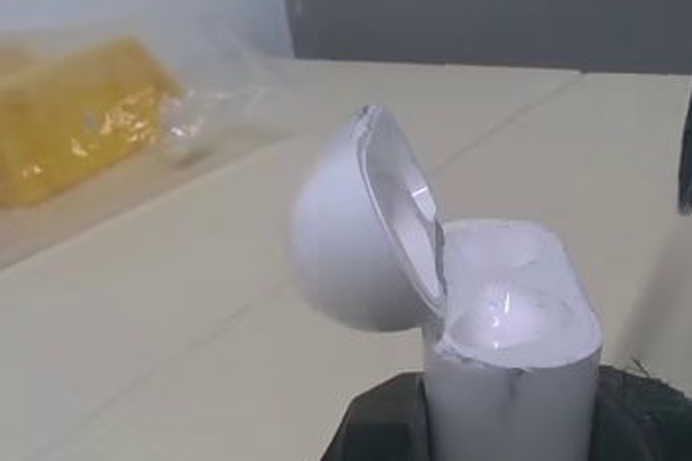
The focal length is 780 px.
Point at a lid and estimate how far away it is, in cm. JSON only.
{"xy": [368, 239], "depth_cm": 8.2}
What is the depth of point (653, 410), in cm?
7.9
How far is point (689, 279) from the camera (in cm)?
31.9
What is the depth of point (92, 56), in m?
0.489
